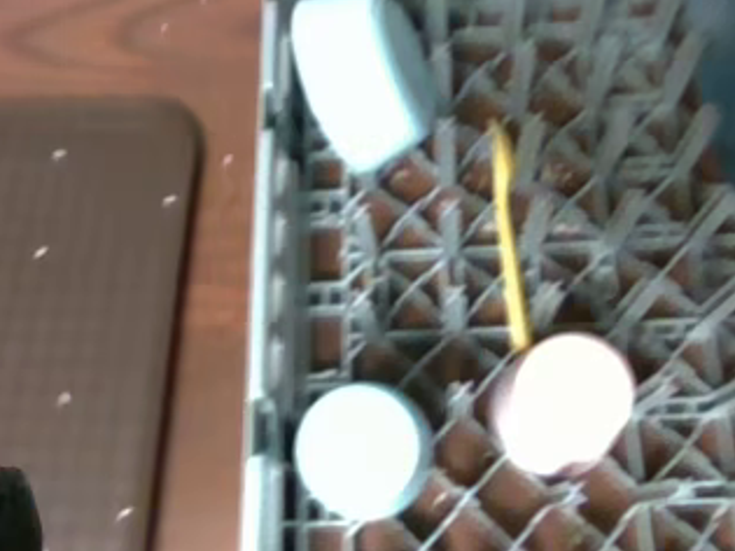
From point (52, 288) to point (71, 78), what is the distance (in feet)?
0.58

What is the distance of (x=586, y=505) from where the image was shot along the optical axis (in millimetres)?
453

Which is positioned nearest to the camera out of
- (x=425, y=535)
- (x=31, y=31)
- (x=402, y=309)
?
(x=425, y=535)

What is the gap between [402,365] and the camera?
489mm

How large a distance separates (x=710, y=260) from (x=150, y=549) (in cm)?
40.2

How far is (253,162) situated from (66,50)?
19.2 cm

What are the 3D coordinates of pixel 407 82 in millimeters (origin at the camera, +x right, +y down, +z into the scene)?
(24, -115, 448)

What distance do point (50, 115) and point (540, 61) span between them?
0.37 meters

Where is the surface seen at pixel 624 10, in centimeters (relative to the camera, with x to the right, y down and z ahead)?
(18.9, -19.5, 54.3)

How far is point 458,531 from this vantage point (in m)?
0.46

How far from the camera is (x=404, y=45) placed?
46.6 centimetres

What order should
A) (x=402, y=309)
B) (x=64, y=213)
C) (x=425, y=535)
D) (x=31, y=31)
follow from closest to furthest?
(x=425, y=535) < (x=402, y=309) < (x=64, y=213) < (x=31, y=31)

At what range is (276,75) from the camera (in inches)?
18.66

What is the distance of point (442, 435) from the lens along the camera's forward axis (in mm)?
471

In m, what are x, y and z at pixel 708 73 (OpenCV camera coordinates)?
(0.214, -0.127, 0.462)

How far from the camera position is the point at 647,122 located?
0.52 meters

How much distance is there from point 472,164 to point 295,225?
0.14 m

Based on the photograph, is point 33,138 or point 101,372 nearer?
point 101,372

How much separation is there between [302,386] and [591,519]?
193 millimetres

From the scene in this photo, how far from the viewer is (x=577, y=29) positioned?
1.792 feet

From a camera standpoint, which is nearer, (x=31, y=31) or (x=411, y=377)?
(x=411, y=377)

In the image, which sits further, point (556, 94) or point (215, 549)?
point (556, 94)

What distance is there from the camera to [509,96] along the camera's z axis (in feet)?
1.77
